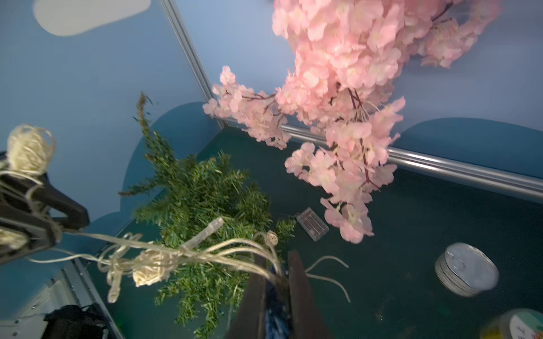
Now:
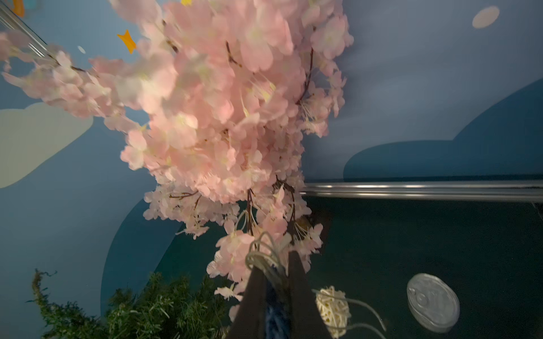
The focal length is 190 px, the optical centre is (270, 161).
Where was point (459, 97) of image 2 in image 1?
out of view
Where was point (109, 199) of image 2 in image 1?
[150, 92]
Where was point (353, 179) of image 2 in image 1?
[406, 149]
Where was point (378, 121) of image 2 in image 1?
[478, 86]
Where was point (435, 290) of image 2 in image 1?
[475, 259]
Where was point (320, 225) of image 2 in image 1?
[391, 166]
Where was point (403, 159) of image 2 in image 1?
[477, 139]
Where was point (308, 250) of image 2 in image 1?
[374, 184]
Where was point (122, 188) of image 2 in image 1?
[164, 86]
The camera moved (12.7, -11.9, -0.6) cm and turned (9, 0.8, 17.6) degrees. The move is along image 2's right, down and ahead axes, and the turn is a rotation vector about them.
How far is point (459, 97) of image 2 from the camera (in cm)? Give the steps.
Same point in image 1: out of view, so can't triangulate
Depth by eye ≈ 34.1 cm
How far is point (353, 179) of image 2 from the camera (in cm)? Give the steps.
Same point in image 1: (406, 149)
Lens distortion: small
Without the rotation = (406, 149) rotated by (-9, -0.8, -17.6) degrees = (395, 139)
Parallax in x = 395 − 353 = 42 px
Pixels from centre = 395 − 270 = 125 px
Depth = (focal length × move right − pixels from centre × move ahead) / parallax = (190 × 12.7 − 125 × (-0.6)) / 42 = (2413 − (-75)) / 42 = 2488 / 42 = 59.2 cm
